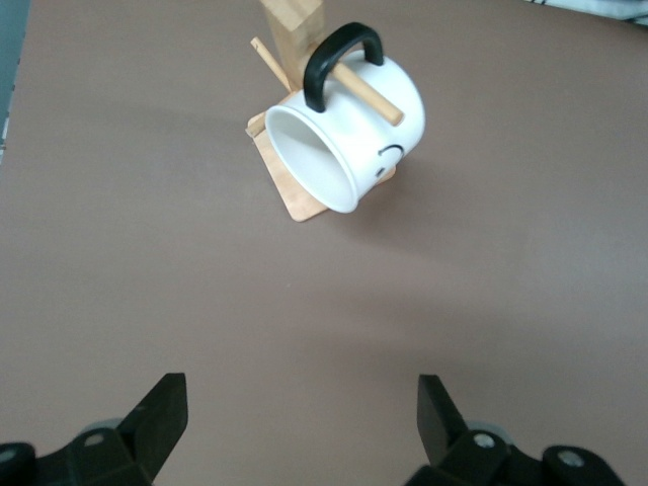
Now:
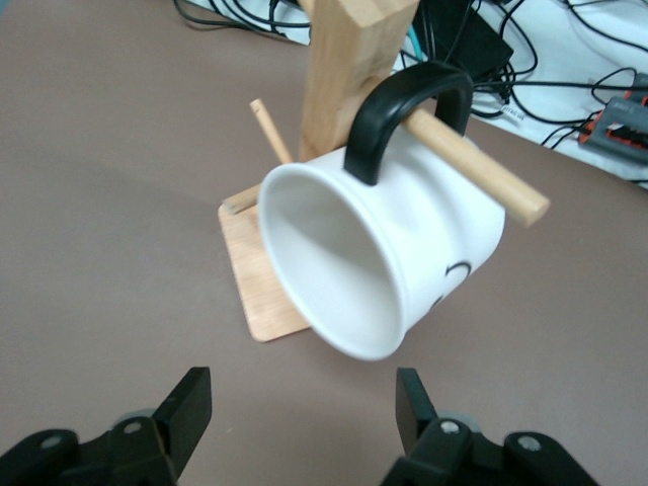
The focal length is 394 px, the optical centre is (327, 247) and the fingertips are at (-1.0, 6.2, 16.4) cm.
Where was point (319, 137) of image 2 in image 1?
[294, 76]
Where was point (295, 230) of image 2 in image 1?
[295, 140]
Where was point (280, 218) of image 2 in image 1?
[283, 134]
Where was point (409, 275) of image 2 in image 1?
[352, 162]
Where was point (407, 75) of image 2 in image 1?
[331, 40]
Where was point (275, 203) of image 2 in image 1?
[276, 127]
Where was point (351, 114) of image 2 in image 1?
[303, 69]
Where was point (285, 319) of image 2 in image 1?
[313, 202]
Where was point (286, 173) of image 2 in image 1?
[274, 111]
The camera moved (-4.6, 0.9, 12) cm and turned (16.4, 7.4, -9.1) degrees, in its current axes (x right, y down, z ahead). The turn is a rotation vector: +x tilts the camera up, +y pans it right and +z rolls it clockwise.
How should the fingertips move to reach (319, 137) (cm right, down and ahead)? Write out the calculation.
Match in image 1: (294, 76)
Lens distortion: small
Corrected for the turn = (294, 76) rotated by (-16.4, -7.4, 9.1) degrees = (264, 190)
Parallax in x = 264 - 319 = -55 px
Pixels from centre = 264 - 327 = -63 px
Depth = (focal length · move right - pixels from centre · move ahead) / parallax = (394 · (-4.6) - (-63) · 12) / (-55) = (-1812.4 - (-756)) / (-55) = -1056.4 / (-55) = 19.2 cm
Right of the camera = (x - centre x) · depth / focal length = (319 - 327) · 19.2 / 394 = -0.4 cm
Down from the camera = (y - centre y) · depth / focal length = (137 - 247) · 19.2 / 394 = -5.4 cm
Offset = (right, down, depth) - fingertips = (-0.4, -5.4, 19.2) - (-1.0, 6.2, 16.4) = (0.6, -11.6, 2.8) cm
Would closing now pinch that exact spot? no
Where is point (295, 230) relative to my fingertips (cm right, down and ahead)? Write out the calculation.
Match in image 1: (295, 140)
Lens distortion: small
Corrected for the turn = (295, 140) rotated by (-16.4, -7.4, 9.1) degrees = (253, 247)
Parallax in x = 253 - 295 = -42 px
Pixels from centre = 253 - 327 = -74 px
Depth = (focal length · move right - pixels from centre · move ahead) / parallax = (394 · (-4.6) - (-74) · 12) / (-42) = (-1812.4 - (-888)) / (-42) = -924.4 / (-42) = 22.0 cm
Right of the camera = (x - centre x) · depth / focal length = (295 - 327) · 22.0 / 394 = -1.8 cm
Down from the camera = (y - centre y) · depth / focal length = (230 - 247) · 22.0 / 394 = -0.9 cm
Offset = (right, down, depth) - fingertips = (-1.8, -0.9, 22.0) - (-1.0, 6.2, 16.4) = (-0.8, -7.1, 5.6) cm
Would closing now pinch that exact spot? no
